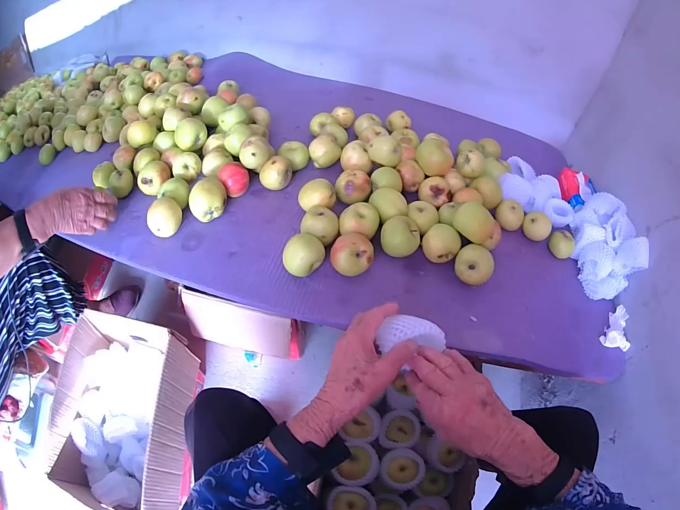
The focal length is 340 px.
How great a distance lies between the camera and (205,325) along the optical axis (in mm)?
711

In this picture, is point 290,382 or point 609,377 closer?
point 609,377

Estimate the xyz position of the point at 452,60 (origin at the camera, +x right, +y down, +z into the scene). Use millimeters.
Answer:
(311, -597, 869)

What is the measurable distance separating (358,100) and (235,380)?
0.848m

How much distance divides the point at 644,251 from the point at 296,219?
0.657 meters

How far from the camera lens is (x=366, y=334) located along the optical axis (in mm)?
349

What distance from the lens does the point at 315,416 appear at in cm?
30.2

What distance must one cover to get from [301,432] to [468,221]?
0.392 m

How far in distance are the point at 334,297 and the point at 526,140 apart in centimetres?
82.5

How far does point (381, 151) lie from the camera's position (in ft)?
2.009

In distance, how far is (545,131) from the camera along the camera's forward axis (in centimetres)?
89.6

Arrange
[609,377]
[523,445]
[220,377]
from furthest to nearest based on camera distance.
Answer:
[220,377], [609,377], [523,445]

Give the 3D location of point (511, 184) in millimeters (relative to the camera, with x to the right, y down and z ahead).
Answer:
(352, -152, 638)

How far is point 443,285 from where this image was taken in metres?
0.526

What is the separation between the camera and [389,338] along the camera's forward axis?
369mm

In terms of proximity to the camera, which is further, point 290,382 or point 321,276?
point 290,382

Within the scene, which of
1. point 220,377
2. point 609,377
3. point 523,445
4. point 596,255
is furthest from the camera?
point 220,377

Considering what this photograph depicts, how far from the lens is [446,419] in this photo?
0.290 m

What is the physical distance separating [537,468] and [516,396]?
2.321 feet

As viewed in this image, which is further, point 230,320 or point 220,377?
point 220,377

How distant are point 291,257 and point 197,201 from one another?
0.668 feet

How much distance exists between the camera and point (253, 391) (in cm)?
80.4

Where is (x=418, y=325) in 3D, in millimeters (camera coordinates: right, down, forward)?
(88, 80, 374)
